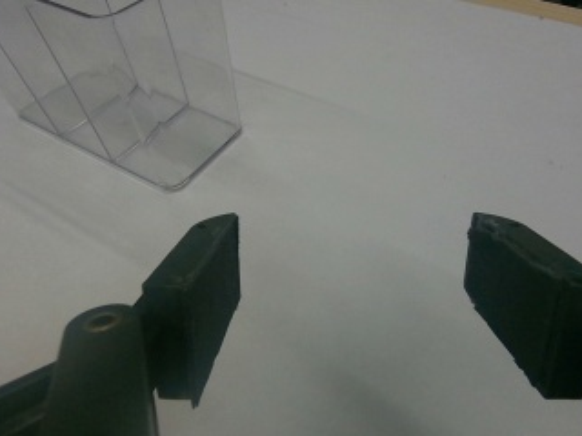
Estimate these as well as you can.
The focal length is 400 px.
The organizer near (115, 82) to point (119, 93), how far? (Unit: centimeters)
0.5
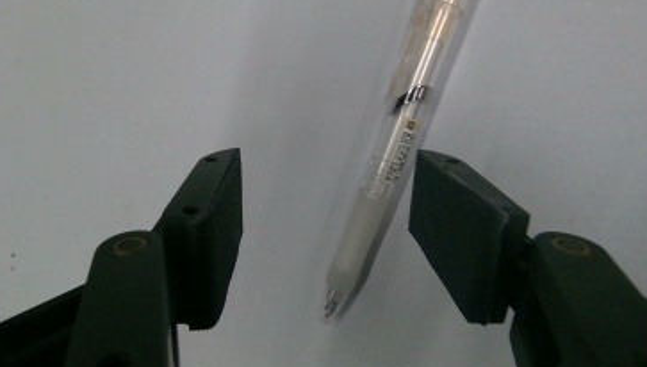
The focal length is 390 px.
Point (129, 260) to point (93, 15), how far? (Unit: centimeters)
19.0
